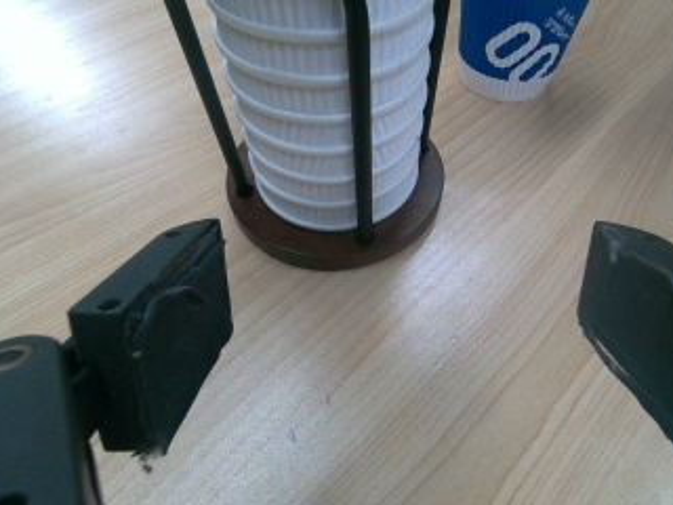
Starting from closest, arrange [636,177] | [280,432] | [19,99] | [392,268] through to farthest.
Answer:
[280,432]
[392,268]
[636,177]
[19,99]

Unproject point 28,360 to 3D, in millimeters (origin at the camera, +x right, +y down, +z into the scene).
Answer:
(-43, 15, 68)

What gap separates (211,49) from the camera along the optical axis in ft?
1.054

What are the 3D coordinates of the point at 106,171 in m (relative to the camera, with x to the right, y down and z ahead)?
(-0.122, -0.043, 0.254)

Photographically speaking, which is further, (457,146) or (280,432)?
(457,146)

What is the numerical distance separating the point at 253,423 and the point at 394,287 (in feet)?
0.262

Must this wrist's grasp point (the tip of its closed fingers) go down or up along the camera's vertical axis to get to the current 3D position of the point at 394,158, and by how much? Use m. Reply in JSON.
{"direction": "up", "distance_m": 0.033}

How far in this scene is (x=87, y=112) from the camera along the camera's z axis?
28.5cm

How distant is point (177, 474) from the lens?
0.163m

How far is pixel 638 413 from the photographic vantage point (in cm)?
16.4

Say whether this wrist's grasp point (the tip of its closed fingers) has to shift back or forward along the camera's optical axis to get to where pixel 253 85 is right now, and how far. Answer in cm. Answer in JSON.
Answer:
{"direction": "forward", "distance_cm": 5.1}

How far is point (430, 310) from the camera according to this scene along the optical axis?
195mm

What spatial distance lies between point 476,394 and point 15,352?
149 millimetres

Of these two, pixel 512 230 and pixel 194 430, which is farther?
pixel 512 230

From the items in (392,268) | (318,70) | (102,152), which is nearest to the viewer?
(318,70)

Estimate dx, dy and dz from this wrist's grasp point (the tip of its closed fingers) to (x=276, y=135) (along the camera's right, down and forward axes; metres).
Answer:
(-0.036, -0.038, 0.063)

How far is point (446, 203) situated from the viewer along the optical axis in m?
0.230

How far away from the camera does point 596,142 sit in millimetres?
252

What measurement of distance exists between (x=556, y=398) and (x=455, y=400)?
0.129ft

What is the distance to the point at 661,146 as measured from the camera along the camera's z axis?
0.248 metres

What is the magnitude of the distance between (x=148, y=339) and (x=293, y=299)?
127mm

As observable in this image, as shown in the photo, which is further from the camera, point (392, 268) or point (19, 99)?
point (19, 99)

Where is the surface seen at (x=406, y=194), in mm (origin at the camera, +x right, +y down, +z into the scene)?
(33, -27, 211)

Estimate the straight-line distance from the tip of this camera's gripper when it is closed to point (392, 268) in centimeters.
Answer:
10.2

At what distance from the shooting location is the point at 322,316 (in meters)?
0.196

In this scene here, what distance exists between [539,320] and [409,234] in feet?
0.222

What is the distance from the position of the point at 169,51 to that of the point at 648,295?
13.12 inches
